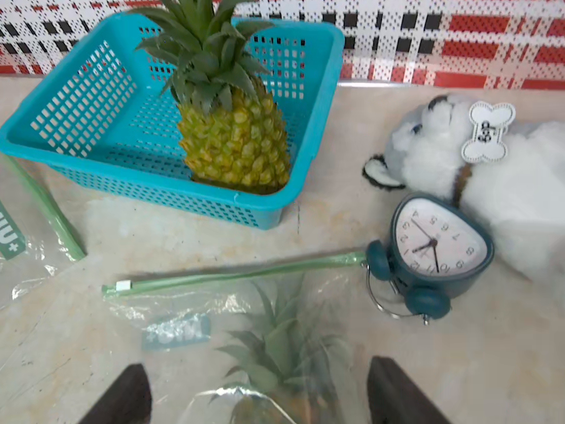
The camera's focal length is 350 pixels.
The off-center distance of the teal clock from the gripper centerline is 158mm to the right.
Distance from the fingertips to the pineapple at <233, 130>: 239mm.
Ignoring sideways offset, the teal clock is ahead of the fingertips along the approach axis by 191mm.
